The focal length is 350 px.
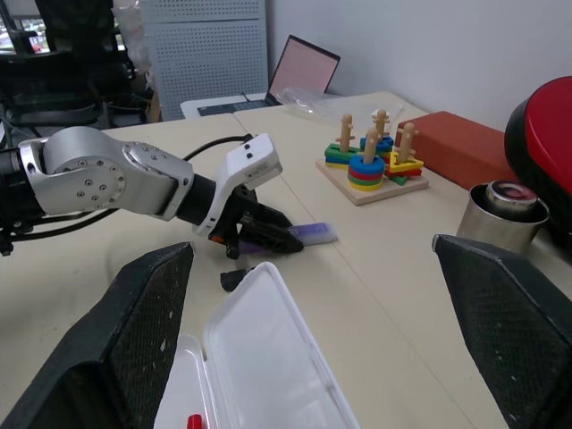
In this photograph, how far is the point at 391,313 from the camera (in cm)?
35.3

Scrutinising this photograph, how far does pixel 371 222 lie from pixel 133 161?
0.993 ft

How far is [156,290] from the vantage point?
0.075 m

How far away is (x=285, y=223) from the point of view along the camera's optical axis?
0.412 m

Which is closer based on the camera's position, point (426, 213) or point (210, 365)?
point (210, 365)

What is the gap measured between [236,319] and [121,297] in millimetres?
222

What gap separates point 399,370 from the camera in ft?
0.998

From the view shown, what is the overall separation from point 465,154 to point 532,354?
0.532m

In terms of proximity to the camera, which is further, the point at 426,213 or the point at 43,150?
the point at 426,213

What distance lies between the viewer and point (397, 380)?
29.7 centimetres

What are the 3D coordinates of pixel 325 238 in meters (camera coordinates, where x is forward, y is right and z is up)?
(0.426, 0.051, -0.027)

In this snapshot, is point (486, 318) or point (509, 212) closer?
point (486, 318)

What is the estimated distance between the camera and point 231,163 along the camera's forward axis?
32.9 centimetres

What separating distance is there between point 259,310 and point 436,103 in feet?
2.357

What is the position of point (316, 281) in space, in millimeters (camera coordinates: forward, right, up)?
(382, 36, -71)

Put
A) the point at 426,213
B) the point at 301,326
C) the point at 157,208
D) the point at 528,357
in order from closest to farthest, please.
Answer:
the point at 528,357 < the point at 301,326 < the point at 157,208 < the point at 426,213

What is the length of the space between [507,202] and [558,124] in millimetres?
132

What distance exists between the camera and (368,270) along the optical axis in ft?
1.311

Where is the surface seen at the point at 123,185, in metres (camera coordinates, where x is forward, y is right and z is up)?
(0.297, -0.136, 0.026)

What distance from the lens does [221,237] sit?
14.41 inches

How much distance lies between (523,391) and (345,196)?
452 mm

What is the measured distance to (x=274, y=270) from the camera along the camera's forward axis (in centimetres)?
26.1

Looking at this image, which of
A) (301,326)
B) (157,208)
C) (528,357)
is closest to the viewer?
(528,357)
